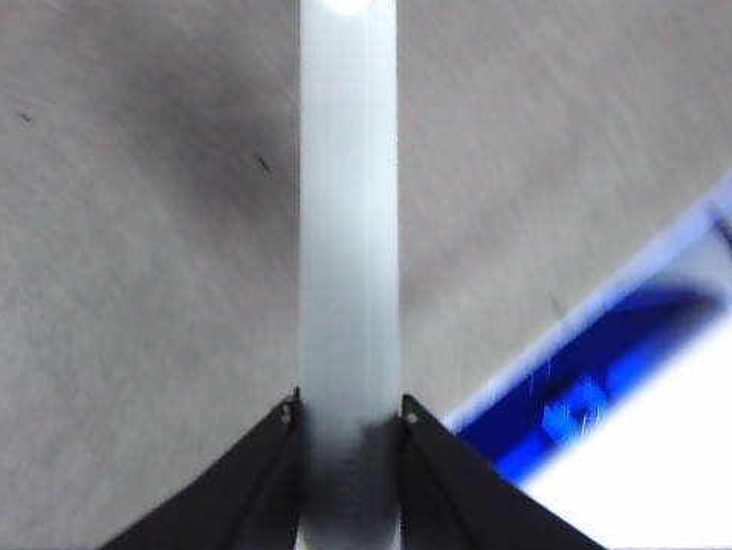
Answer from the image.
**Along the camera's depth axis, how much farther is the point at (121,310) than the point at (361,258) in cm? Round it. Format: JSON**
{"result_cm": 21}

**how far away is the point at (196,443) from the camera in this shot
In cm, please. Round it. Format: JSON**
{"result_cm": 32}

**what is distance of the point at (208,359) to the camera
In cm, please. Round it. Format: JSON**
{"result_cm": 32}

